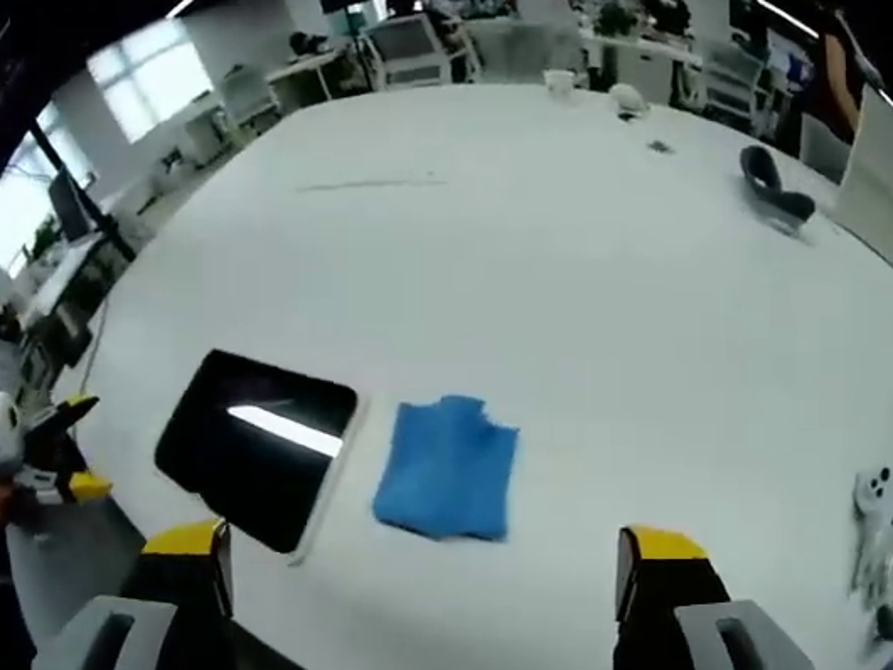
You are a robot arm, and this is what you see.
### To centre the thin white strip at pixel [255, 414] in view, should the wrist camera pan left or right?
Left

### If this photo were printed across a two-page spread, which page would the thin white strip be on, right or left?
Left

